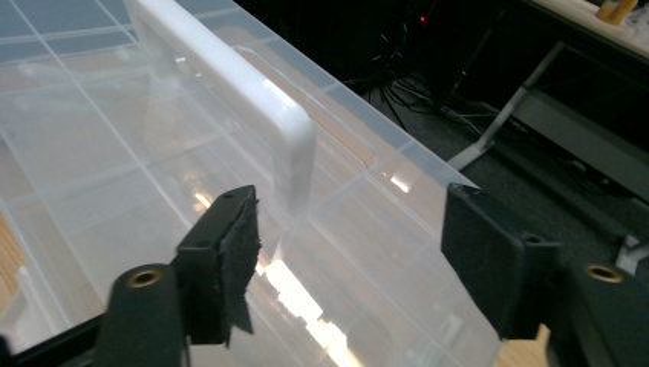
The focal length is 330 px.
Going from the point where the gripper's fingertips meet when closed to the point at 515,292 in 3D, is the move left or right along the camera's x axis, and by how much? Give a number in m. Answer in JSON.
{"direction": "right", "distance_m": 0.032}

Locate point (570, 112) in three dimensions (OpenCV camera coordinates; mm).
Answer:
(968, -279, 1298)

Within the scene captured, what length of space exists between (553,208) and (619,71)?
2.568 ft

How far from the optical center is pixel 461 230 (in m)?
0.091

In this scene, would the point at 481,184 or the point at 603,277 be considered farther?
the point at 481,184

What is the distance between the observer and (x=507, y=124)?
1.713 meters

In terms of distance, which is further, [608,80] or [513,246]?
[608,80]

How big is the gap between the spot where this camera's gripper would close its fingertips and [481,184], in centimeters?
147.7

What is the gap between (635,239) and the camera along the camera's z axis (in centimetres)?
138.5

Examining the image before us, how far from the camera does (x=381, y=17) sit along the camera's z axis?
4.608ft

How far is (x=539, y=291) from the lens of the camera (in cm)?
6.9

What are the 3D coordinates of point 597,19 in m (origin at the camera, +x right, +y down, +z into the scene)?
(0.720, -0.433, 0.871)

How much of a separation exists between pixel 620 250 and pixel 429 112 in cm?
98.9

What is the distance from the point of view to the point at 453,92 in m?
1.719

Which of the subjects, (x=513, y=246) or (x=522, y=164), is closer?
(x=513, y=246)

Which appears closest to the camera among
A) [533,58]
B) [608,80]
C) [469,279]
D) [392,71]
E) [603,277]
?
[603,277]

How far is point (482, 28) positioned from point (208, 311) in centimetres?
175.3

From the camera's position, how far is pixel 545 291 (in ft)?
0.225

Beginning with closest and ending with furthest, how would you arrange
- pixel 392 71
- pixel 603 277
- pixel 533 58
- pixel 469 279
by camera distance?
pixel 603 277, pixel 469 279, pixel 533 58, pixel 392 71

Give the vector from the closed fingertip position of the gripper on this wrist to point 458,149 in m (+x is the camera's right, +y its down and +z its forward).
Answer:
(0.619, -0.166, 1.440)

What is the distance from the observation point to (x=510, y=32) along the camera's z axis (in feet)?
4.931

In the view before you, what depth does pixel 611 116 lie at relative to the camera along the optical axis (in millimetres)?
1360

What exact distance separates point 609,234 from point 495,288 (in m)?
1.778

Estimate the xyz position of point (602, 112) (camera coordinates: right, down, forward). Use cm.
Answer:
(115.6, -29.5, 137.1)

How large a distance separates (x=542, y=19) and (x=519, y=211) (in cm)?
78.6

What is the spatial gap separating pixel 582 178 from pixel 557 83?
1.675 ft

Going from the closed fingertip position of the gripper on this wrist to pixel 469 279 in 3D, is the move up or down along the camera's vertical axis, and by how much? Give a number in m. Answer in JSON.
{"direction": "down", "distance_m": 0.019}
